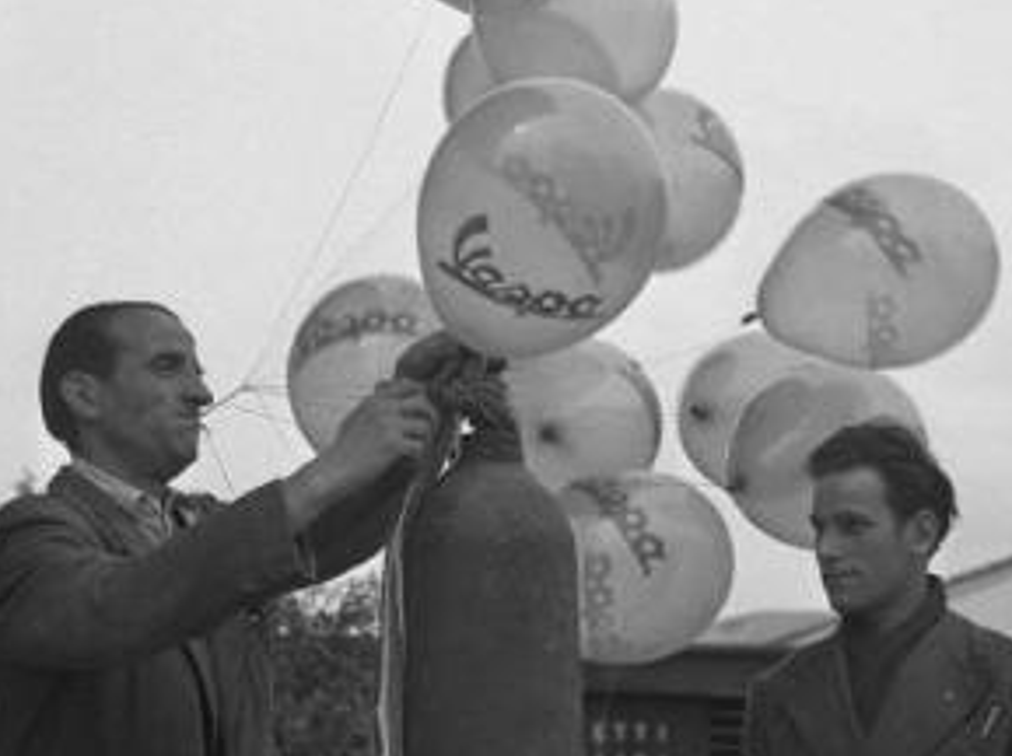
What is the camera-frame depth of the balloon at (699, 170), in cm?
575.0
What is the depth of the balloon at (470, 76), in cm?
570.3
